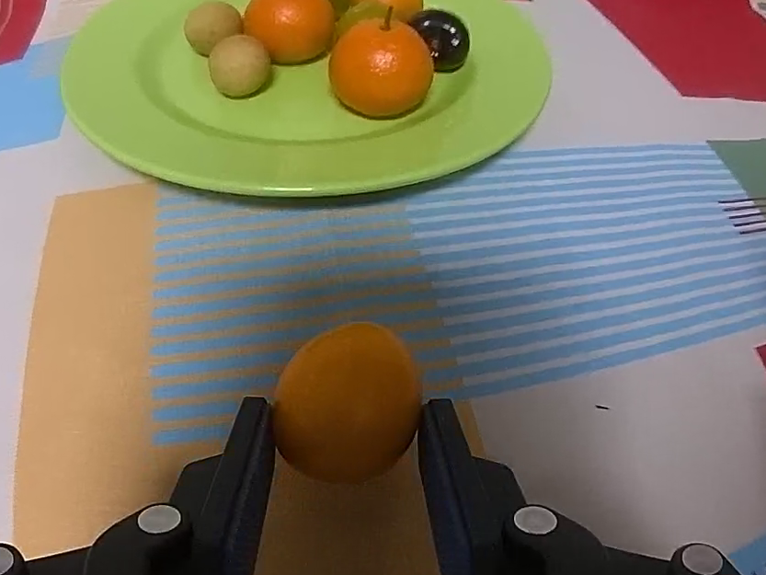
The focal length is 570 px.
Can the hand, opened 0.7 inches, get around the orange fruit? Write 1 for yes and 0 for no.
0
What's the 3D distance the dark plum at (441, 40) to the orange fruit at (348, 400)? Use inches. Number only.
6.9
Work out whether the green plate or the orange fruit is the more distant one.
green plate
